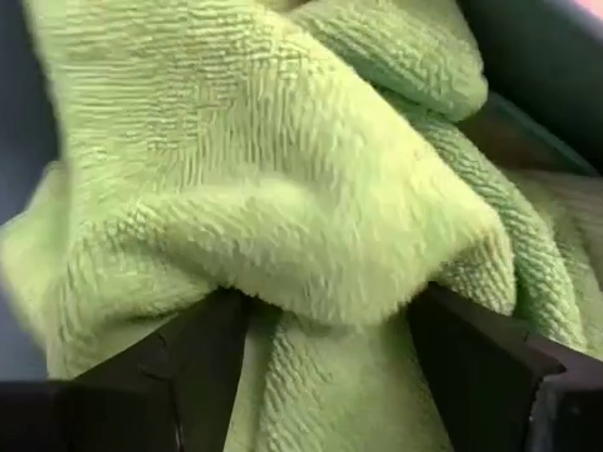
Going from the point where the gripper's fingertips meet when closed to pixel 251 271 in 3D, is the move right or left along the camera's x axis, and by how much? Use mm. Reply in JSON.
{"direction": "left", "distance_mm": 19}

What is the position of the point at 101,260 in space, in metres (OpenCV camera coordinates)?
(-0.043, 0.007, 0.086)

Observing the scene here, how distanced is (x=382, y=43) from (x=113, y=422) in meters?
0.088

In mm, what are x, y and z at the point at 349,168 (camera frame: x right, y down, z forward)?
(10, -12, 82)

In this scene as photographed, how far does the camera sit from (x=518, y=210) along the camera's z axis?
0.319ft

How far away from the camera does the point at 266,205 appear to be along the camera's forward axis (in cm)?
8.3

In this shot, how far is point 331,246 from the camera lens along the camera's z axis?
0.082 metres

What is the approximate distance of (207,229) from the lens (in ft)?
0.272

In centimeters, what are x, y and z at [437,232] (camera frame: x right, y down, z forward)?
(2.8, 0.1, 8.5)

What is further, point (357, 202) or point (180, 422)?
point (357, 202)

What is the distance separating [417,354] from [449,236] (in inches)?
1.28

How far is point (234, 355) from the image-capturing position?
0.088m

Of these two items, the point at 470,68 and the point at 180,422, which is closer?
the point at 180,422

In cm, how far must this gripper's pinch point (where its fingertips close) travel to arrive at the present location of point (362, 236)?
3.2

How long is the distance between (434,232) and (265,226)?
3.5 cm

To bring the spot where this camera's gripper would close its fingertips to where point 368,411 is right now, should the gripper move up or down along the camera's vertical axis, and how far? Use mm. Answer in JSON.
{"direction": "down", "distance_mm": 25}

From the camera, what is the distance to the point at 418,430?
3.85 inches

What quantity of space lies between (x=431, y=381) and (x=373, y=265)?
0.107 feet

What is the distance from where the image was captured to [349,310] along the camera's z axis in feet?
0.280

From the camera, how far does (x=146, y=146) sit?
0.300ft

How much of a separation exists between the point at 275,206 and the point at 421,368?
0.053 meters

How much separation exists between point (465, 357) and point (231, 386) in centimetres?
4.8

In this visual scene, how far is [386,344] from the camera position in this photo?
9.8cm

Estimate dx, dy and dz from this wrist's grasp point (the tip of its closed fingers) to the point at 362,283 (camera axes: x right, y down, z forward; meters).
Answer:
(0.004, -0.007, -0.025)

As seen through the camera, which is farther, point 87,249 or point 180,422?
point 87,249
